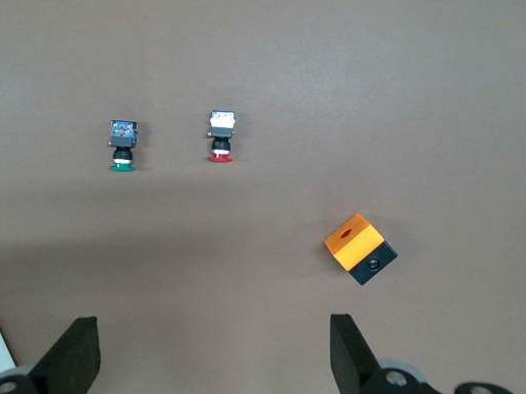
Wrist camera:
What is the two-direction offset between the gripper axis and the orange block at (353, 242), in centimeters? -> 17.8 to the right, then 8.0 down
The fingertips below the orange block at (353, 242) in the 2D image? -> yes
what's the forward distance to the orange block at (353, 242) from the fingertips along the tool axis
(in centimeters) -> 40.0
